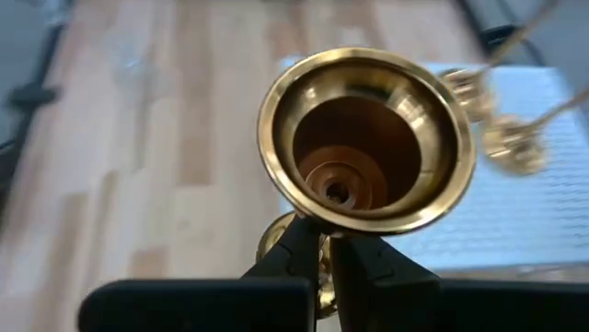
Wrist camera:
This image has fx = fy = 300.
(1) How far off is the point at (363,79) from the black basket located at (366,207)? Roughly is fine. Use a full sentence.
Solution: This photo doesn't show any black basket.
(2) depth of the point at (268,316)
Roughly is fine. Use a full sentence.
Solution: Measured from the camera, the point at (268,316) is 36 mm away.
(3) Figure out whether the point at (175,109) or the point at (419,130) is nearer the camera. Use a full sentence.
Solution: Between the point at (419,130) and the point at (175,109), the one closer to the camera is the point at (419,130).
